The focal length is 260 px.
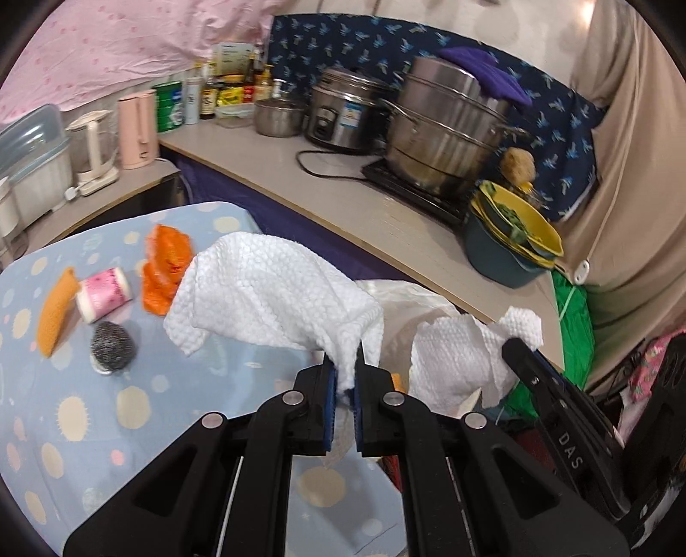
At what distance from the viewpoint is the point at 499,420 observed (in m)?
0.66

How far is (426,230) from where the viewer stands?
21.95 inches

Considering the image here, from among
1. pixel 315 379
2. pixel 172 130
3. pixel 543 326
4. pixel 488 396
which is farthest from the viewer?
pixel 172 130

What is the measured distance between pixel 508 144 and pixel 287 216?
76.7 cm

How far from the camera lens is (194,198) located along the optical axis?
29.55 inches

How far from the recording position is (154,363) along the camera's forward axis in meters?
0.26

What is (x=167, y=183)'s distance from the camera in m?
0.61

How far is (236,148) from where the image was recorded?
2.112 feet

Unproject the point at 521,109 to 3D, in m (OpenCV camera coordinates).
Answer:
(0.413, -0.395, 0.416)

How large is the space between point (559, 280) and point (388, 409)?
863 millimetres

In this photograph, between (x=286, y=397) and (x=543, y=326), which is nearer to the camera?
(x=286, y=397)

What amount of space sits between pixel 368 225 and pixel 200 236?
319mm

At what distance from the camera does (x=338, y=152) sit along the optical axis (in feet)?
2.48

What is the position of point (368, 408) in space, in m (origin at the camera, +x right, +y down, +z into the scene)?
(0.008, 0.042, 0.077)

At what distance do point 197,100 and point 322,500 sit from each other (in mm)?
1156

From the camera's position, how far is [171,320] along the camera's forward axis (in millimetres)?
132

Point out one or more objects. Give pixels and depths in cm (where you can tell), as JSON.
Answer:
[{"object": "blue dotted table", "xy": [129, 411]}, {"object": "orange sponge", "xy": [54, 313]}, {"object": "orange wrapper", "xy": [165, 266], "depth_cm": 29.7}, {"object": "counter", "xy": [300, 184], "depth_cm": 56.1}, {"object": "white paper towel", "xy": [275, 291], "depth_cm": 10.9}, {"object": "bin", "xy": [395, 309], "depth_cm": 44.6}]

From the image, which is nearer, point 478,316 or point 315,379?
point 315,379
